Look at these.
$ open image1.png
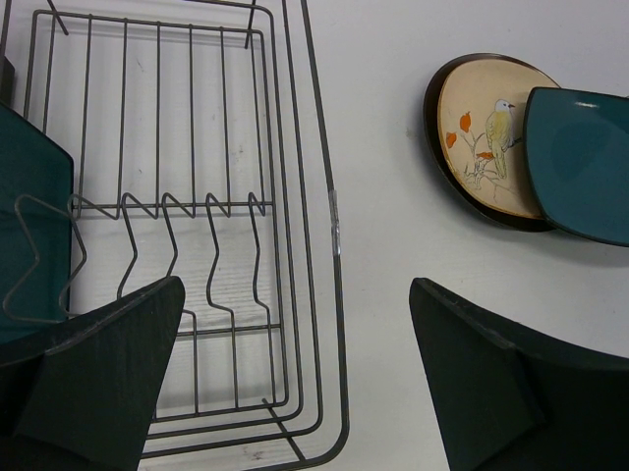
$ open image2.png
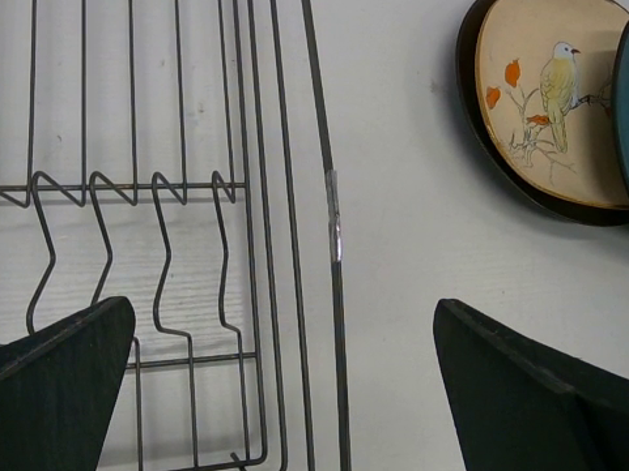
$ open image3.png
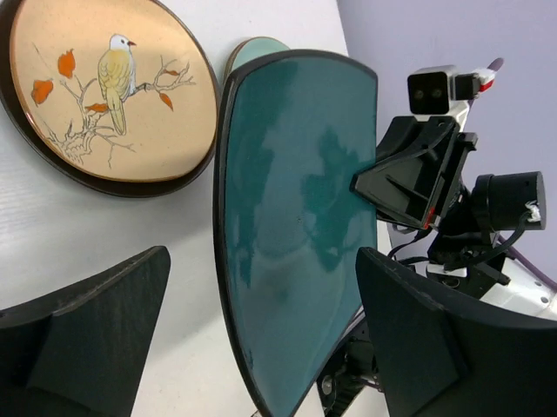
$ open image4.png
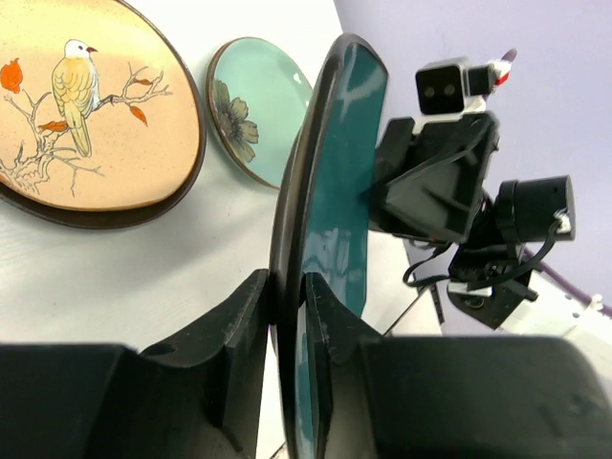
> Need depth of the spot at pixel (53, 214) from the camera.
28.1cm
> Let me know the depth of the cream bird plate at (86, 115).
32.0cm
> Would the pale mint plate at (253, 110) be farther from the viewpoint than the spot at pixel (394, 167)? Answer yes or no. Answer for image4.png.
Yes
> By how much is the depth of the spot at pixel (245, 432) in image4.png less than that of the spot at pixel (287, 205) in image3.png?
9.4cm
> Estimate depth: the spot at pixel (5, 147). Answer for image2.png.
31.8cm
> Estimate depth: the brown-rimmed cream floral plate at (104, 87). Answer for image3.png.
32.8cm
